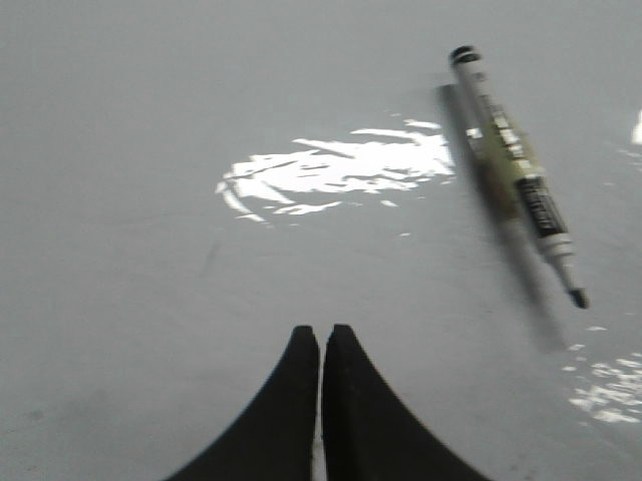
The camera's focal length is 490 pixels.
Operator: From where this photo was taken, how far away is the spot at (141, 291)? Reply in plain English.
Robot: 206 mm, roughly.
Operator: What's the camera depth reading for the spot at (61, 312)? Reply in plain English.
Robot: The depth is 198 mm.
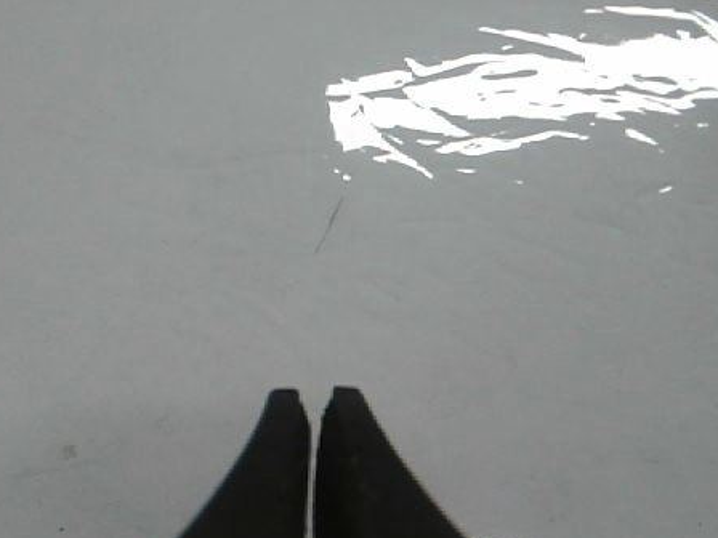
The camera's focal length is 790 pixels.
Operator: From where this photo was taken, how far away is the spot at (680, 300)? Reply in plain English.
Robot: 211 mm, roughly.
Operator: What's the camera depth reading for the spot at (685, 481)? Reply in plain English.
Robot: The depth is 198 mm.
